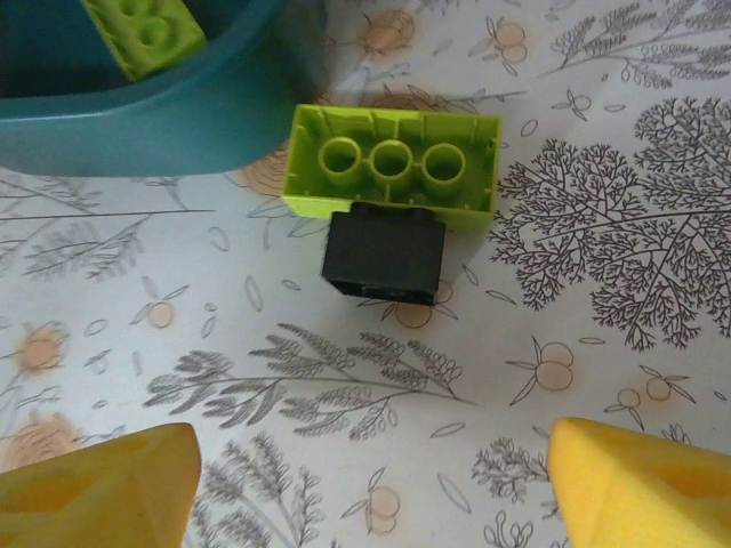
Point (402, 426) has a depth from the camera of 14.1 cm.
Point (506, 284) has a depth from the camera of 14.5 cm.
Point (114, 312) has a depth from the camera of 16.1 cm.
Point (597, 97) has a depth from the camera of 15.3 cm.
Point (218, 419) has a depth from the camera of 14.9 cm.
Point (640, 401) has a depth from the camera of 13.4 cm.
